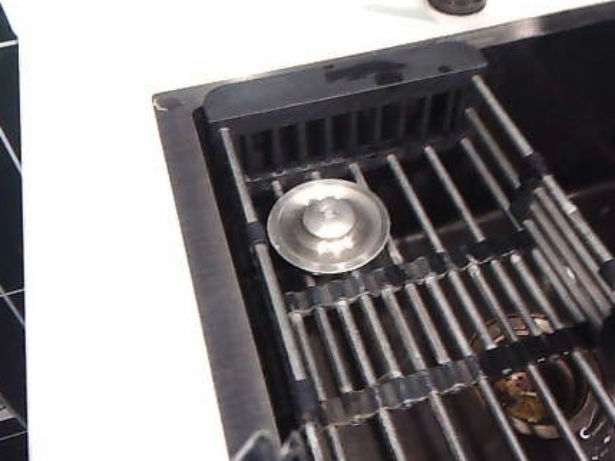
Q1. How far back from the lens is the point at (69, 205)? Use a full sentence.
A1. The distance between the camera and the point at (69, 205) comes out to 40.6 cm.

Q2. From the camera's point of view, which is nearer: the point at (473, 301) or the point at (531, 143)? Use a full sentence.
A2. When the point at (473, 301) and the point at (531, 143) are compared by distance to the camera, the closer is the point at (473, 301).

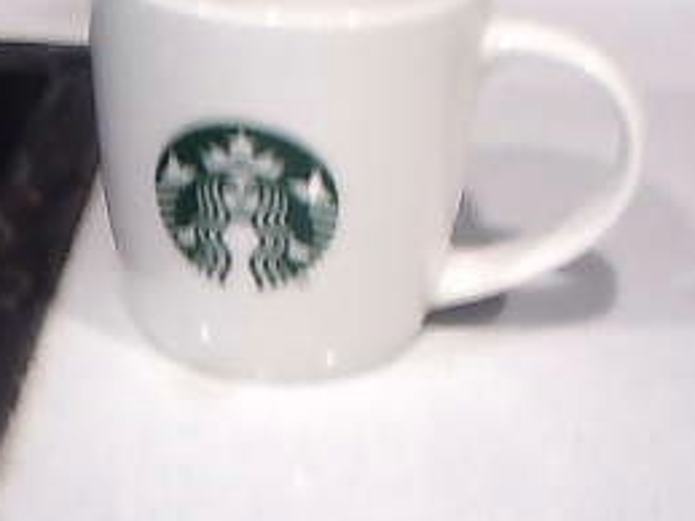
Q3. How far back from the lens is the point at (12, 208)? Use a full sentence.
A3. The distance between the camera and the point at (12, 208) comes out to 33.3 cm.

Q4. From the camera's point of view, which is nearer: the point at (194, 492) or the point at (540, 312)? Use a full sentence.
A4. When the point at (194, 492) and the point at (540, 312) are compared by distance to the camera, the closer is the point at (194, 492).

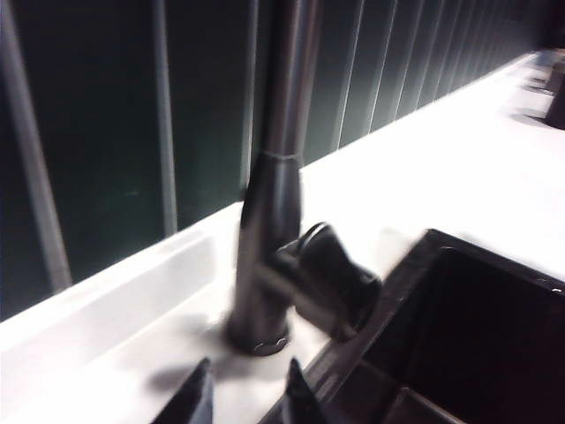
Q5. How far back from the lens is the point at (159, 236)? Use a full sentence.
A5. The distance between the camera and the point at (159, 236) comes out to 27.8 cm.

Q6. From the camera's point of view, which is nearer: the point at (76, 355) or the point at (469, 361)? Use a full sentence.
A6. When the point at (76, 355) and the point at (469, 361) are compared by distance to the camera, the closer is the point at (76, 355).

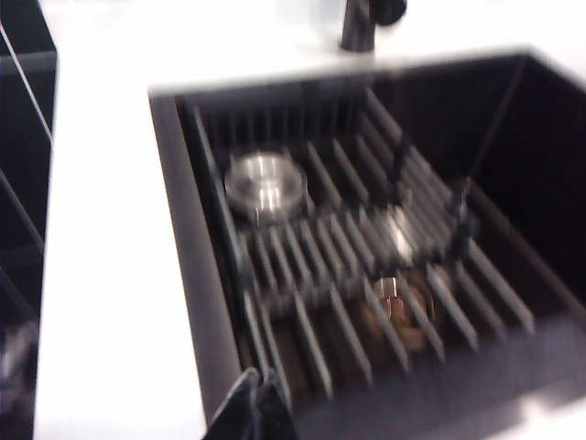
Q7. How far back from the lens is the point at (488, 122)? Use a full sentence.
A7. The distance between the camera and the point at (488, 122) comes out to 60.3 cm.

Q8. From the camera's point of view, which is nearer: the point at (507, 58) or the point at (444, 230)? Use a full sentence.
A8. When the point at (507, 58) and the point at (444, 230) are compared by distance to the camera, the closer is the point at (444, 230).

